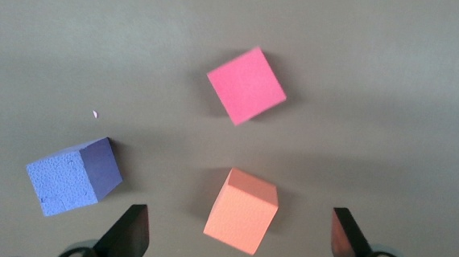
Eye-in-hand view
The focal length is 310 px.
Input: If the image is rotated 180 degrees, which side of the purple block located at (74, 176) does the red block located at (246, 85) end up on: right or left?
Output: left
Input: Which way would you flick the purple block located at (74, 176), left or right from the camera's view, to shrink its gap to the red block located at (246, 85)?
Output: right
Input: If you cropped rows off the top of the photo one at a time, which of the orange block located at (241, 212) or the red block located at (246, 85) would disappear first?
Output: the red block
